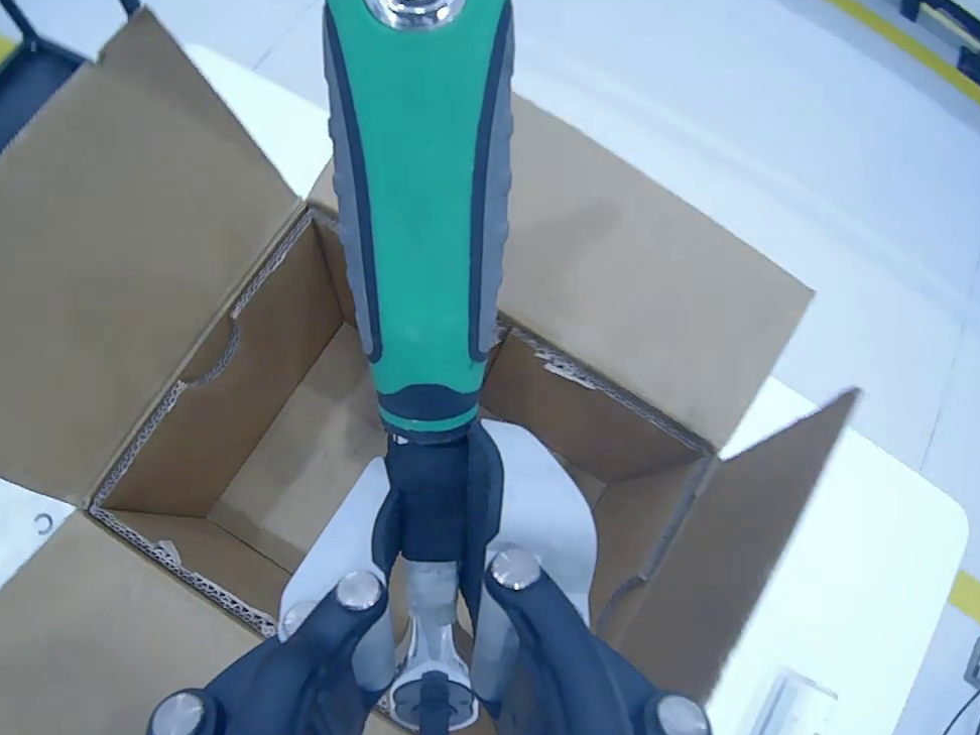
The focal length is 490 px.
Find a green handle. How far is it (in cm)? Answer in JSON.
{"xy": [419, 74], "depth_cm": 6.4}
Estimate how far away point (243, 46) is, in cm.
126.4
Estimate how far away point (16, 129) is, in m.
0.728
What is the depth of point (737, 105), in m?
1.364
